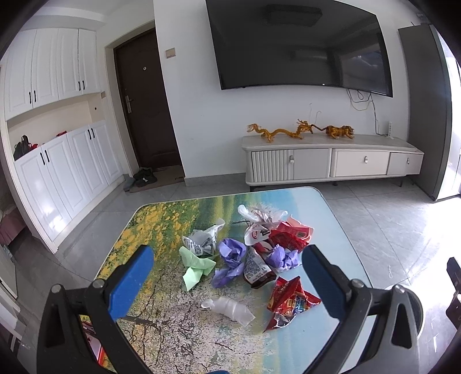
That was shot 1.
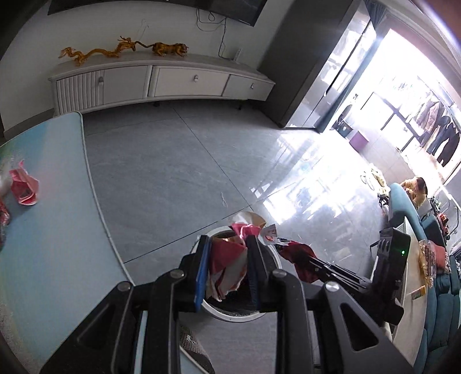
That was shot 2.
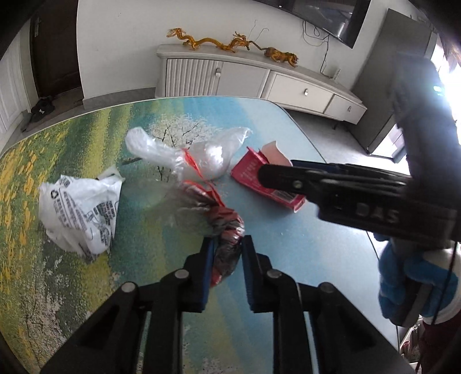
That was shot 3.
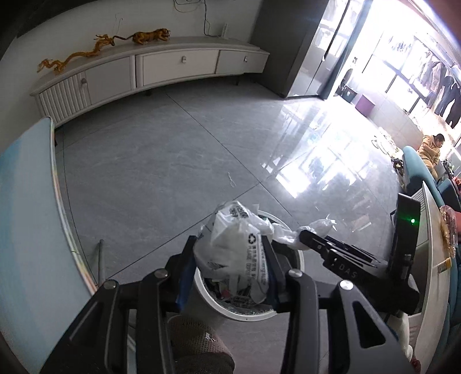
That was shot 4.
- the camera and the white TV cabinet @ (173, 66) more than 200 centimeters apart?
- Nope.
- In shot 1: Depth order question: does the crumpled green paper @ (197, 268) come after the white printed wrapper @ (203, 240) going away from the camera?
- Nope.
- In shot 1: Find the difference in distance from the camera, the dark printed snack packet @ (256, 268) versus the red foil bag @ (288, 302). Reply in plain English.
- Seen from the camera, the dark printed snack packet @ (256, 268) lies further off than the red foil bag @ (288, 302) by about 5.4 centimeters.
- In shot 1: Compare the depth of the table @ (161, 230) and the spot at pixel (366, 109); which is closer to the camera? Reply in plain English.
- Checking the table @ (161, 230) against the spot at pixel (366, 109), the one with less depth is the table @ (161, 230).
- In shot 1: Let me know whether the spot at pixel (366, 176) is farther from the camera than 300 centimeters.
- Nope.
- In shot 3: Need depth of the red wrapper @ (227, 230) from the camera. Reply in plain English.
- The camera sees the red wrapper @ (227, 230) at a depth of 12.2 centimeters.
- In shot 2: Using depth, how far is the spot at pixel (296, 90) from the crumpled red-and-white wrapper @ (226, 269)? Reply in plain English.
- Straight-line distance, the spot at pixel (296, 90) to the crumpled red-and-white wrapper @ (226, 269): 173.1 centimeters.
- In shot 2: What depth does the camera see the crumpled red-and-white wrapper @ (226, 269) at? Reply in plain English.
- The distance between the lens and the crumpled red-and-white wrapper @ (226, 269) is 10.5 centimeters.
